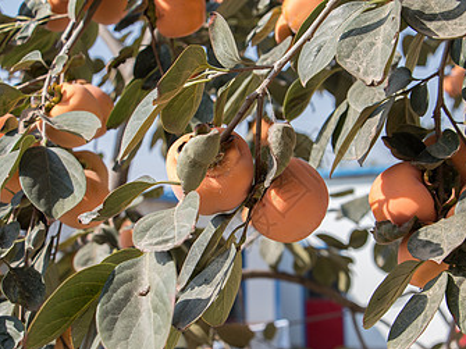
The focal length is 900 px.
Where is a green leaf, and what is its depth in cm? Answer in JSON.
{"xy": [138, 307], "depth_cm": 72.2}
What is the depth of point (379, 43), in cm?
73.2
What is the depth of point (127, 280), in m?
0.75
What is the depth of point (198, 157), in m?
0.75
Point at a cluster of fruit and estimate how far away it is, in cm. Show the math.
Pixel: (237, 184)
Endpoints: (167, 157), (324, 214)
Size in pixels = √((324 - 167)² + (214 - 157)²) = 167 px
Actual size ≈ 15.4 cm
Depth = focal length × actual size / size in pixels = 900 × 15.4 / 167 = 83.0 cm
